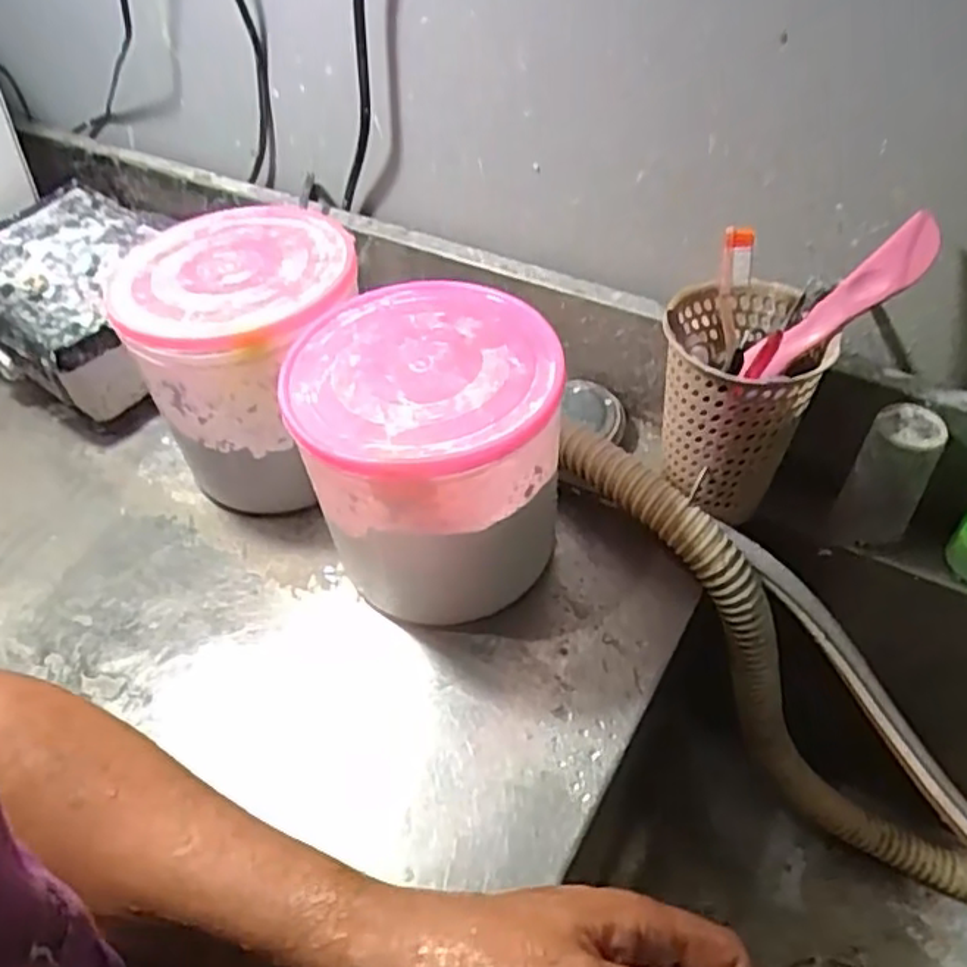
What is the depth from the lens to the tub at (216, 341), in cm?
59.4
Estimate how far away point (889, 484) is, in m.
0.51
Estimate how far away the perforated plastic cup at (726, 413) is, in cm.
53.6
